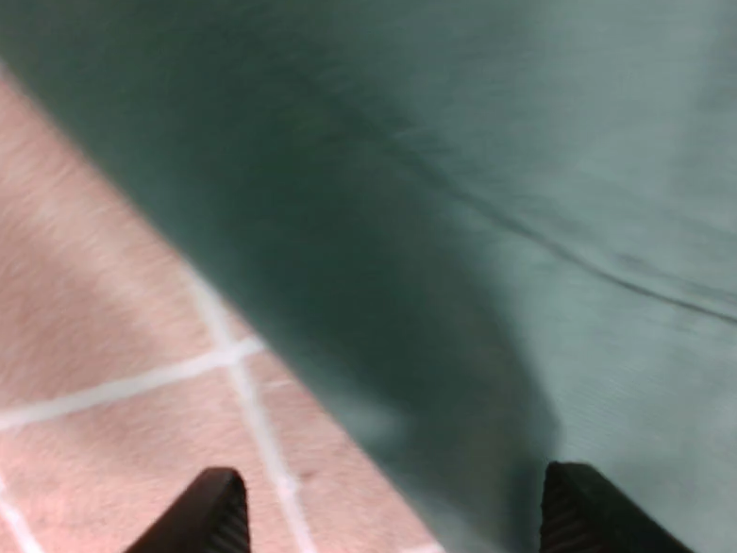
Give me the depth of the point at (276, 412). Use cm. No need to be exact.
12
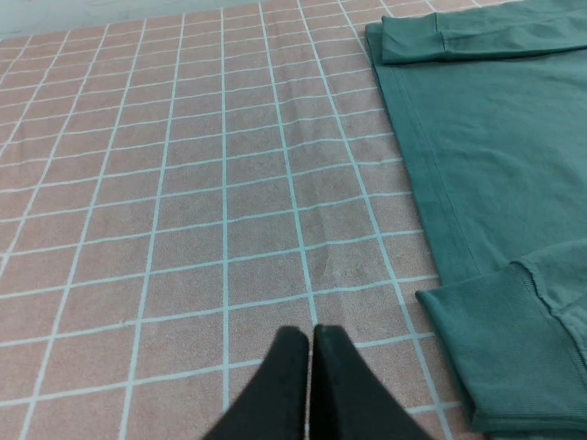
Give me the depth of the point at (161, 74). Use cm. No need to be exact.
59
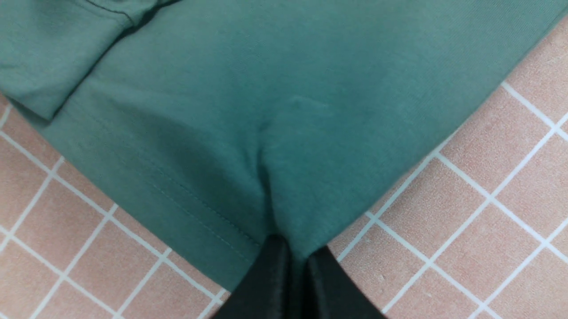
Give me the depth of the point at (33, 62). Use cm. No need to be exact.
20
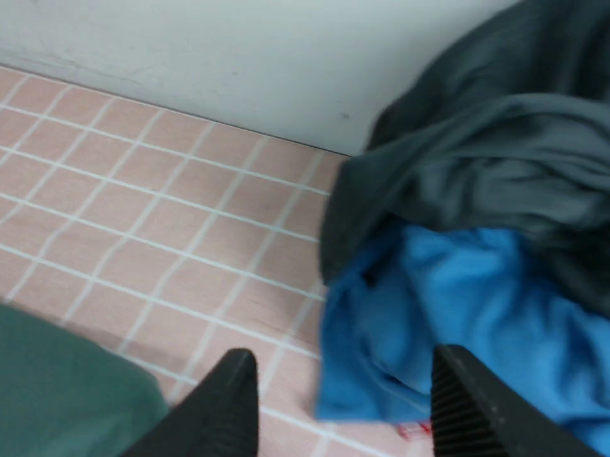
Give me the depth of the point at (84, 437). Use cm. No need to be exact.
30
